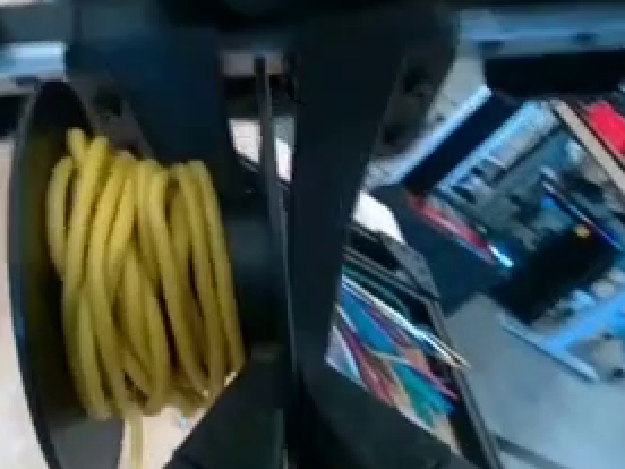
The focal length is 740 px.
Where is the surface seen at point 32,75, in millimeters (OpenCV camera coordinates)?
(-62, -35, 157)

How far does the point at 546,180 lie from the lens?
3.600 meters

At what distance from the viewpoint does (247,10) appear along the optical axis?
144 mm

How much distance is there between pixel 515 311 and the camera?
3.441 meters

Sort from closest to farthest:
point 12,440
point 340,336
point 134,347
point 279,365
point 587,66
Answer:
point 279,365 < point 134,347 < point 587,66 < point 12,440 < point 340,336

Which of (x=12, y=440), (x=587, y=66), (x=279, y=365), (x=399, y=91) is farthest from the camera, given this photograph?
(x=12, y=440)

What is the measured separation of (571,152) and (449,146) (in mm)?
1406

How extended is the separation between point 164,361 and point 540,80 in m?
0.115

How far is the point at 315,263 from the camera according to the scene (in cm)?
13.6

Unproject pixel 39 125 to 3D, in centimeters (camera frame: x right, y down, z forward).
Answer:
(-4.9, -2.0, 12.8)

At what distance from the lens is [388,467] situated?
2.77 inches

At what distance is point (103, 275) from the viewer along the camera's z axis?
12.1cm

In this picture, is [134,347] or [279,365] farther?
[134,347]

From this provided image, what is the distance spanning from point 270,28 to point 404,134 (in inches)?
1.53

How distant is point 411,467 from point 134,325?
0.067m

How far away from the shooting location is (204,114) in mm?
139

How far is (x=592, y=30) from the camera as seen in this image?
165 mm

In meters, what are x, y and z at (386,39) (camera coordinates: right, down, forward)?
(0.013, -0.036, 0.140)

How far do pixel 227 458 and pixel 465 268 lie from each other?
2.331 metres

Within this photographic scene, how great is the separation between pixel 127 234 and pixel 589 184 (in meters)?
3.668

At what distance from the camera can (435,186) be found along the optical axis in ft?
8.375

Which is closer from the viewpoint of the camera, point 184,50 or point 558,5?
point 184,50

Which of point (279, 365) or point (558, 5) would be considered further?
point (558, 5)
